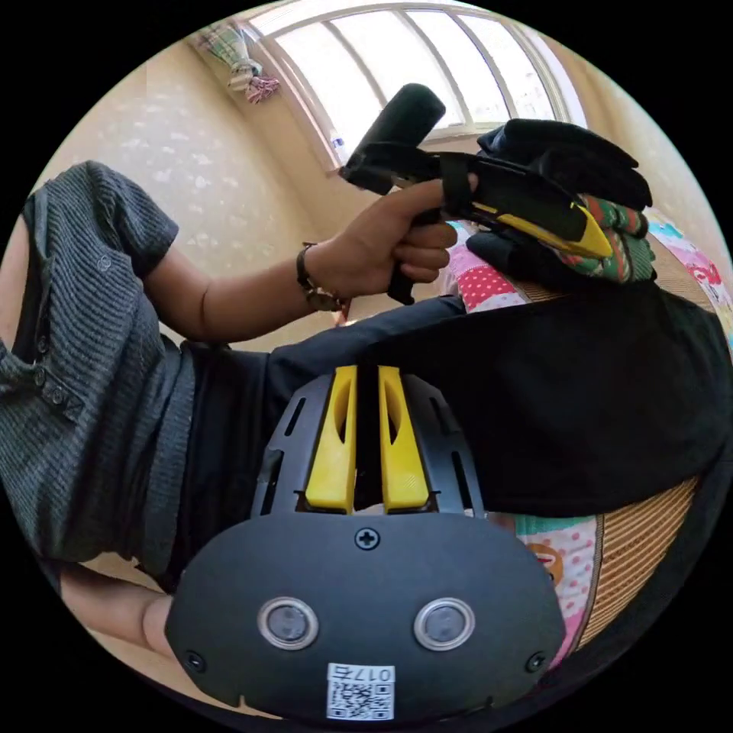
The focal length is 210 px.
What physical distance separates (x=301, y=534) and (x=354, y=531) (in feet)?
0.044

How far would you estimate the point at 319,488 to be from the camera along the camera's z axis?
0.201ft

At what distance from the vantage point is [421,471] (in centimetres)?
6.6

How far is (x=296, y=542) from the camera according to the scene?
0.137 feet

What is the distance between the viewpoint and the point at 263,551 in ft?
0.127

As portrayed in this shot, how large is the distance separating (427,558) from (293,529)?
34mm

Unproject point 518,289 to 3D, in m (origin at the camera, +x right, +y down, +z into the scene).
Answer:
(0.301, -0.171, 0.353)

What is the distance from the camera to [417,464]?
0.224ft

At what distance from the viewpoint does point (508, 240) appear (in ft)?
1.233

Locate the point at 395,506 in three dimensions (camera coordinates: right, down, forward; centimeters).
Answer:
(0.8, 4.0, 5.8)

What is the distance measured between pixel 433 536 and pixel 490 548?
0.016 metres

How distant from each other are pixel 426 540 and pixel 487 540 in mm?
17

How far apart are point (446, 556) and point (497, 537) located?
0.050ft

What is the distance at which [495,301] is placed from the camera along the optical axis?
372 mm

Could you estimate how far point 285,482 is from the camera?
0.204 ft

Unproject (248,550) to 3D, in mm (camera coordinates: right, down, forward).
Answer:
(-30, 44, 38)

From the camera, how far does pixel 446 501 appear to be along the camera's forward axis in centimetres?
5.7
